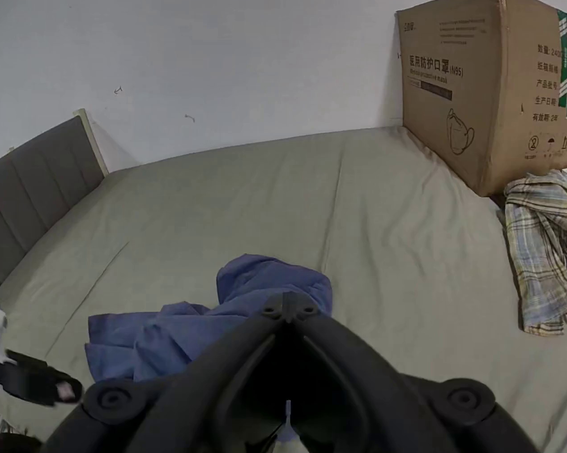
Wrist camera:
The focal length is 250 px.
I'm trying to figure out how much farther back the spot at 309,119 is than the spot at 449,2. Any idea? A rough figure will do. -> The gap is 600 mm.
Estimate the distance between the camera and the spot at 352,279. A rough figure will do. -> The spot at 352,279 sits about 406 mm away.
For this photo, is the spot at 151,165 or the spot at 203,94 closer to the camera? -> The spot at 203,94 is closest.
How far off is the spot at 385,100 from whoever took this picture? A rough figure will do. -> Approximately 904 mm.
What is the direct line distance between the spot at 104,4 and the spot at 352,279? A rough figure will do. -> They're about 1400 mm apart.
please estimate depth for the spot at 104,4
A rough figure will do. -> 625 mm from the camera.
